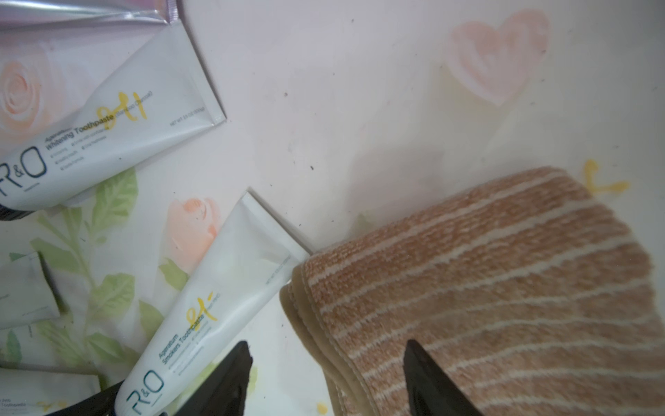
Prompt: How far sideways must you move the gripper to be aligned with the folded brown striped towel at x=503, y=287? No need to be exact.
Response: 8 cm right.

